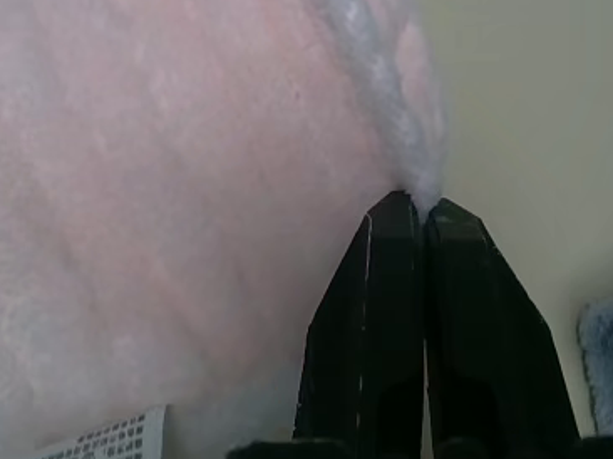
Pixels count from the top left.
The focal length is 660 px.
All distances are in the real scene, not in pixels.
What's the straight distance from the spot at (414,263) over to the spot at (64,180)?
Answer: 6.9 centimetres.
Is it the spot at (69,290) or the spot at (456,9) that's farther from the camera?
Answer: The spot at (456,9).
Out of the spot at (414,263) and the spot at (357,133), which is closer in?
Answer: The spot at (414,263).
Give me the range from the camera to the spot at (66,183).
Answer: 12.8 centimetres.
